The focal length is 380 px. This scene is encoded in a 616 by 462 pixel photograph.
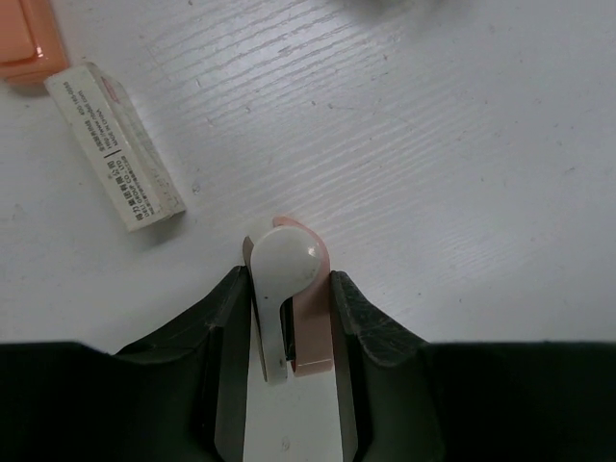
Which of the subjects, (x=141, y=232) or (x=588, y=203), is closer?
(x=141, y=232)

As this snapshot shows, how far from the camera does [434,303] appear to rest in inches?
6.97

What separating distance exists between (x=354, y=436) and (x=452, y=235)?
0.112 m

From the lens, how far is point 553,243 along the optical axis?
18.2cm

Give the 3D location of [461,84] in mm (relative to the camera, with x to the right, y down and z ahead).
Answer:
(67, -67, 166)

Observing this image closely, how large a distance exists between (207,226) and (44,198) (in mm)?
64

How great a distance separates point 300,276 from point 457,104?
0.105m

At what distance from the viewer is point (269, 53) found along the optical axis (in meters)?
0.152

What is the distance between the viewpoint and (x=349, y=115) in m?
0.160

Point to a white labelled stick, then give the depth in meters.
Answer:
(120, 149), 0.122 meters

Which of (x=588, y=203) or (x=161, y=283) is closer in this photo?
(x=161, y=283)

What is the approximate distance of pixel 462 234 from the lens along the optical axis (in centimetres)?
17.5

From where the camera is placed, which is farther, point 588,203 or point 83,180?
point 588,203

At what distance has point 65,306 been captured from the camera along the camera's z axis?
153mm

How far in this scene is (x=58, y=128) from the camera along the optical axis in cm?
14.5

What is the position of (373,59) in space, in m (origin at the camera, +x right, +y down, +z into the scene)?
(0.027, -0.075, 0.159)

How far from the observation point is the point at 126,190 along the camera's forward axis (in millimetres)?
124
